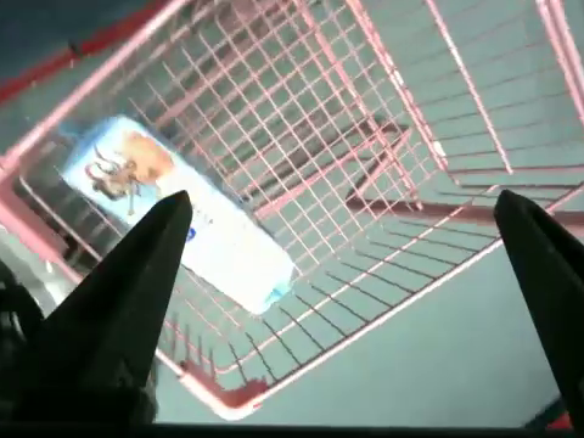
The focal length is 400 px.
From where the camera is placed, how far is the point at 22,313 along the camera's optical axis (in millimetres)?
804

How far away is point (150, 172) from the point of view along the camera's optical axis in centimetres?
35.2

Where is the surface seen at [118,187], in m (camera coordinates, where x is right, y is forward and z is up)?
(-0.149, 0.347, 0.026)

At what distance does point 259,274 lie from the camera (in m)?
0.385

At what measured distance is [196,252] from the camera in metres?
0.361

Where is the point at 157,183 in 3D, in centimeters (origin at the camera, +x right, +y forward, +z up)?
(-11.8, 35.3, 3.1)

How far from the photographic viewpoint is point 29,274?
31.08 inches

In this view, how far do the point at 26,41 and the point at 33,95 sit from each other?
0.100 metres

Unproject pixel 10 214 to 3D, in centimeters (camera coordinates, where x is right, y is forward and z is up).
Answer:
(-20.9, 30.2, 0.3)

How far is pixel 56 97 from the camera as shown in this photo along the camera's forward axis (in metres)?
0.831

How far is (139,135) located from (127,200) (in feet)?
0.187

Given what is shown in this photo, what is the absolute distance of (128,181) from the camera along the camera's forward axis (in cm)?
34.9

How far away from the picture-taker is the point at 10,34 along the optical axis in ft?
2.542

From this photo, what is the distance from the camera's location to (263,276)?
386mm
